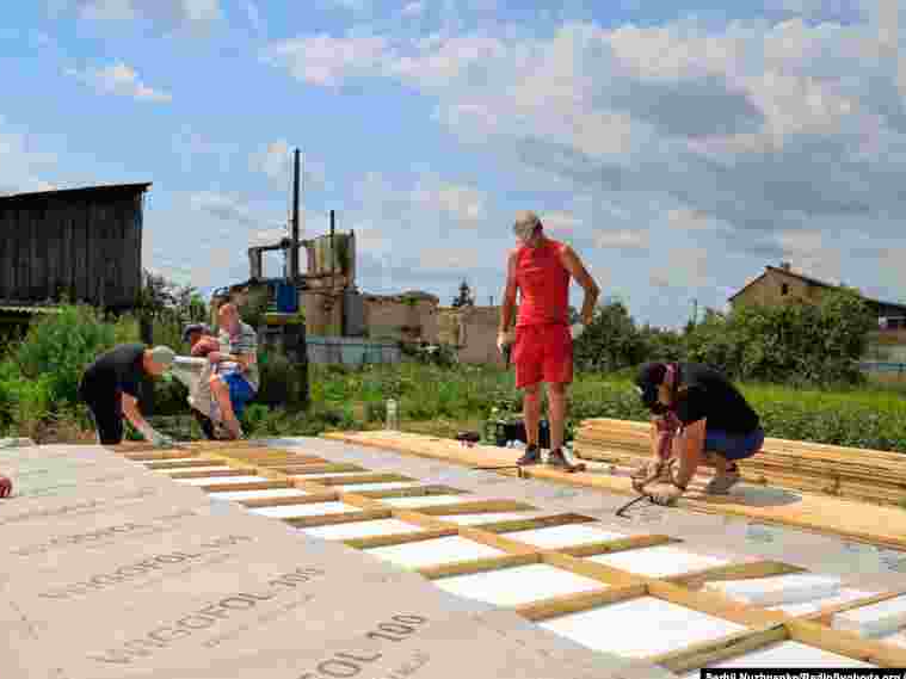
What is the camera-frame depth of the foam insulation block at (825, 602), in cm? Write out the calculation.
Opposite edges: (784, 612), (877, 591)
Actual size parallel to the image plane ≈ 27.5 cm
Size in the image = √((877 − 784)² + (612 − 591)²) = 95 px
Focal length ≈ 790 px
Distance = focal length × actual size / size in the image = 790 × 27.5 / 95 = 228.7 cm
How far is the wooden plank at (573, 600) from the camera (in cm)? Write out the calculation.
Opposite edges: (520, 616), (647, 587)
Actual size parallel to the image plane ≈ 34.1 cm
Size in the image = √((647 − 520)² + (616 − 587)²) = 130 px
Distance = focal length × actual size / size in the image = 790 × 34.1 / 130 = 207.2 cm
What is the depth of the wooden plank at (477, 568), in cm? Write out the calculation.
Opposite edges: (422, 574), (537, 556)
Actual size parallel to the image plane ≈ 36.0 cm
Size in the image = √((537 − 422)² + (574 − 556)²) = 116 px
Distance = focal length × actual size / size in the image = 790 × 36.0 / 116 = 245.2 cm
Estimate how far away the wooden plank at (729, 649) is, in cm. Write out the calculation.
Opposite edges: (664, 667), (787, 631)
Actual size parallel to the image plane ≈ 28.5 cm
Size in the image = √((787 − 664)² + (667 − 631)²) = 128 px
Distance = focal length × actual size / size in the image = 790 × 28.5 / 128 = 175.9 cm
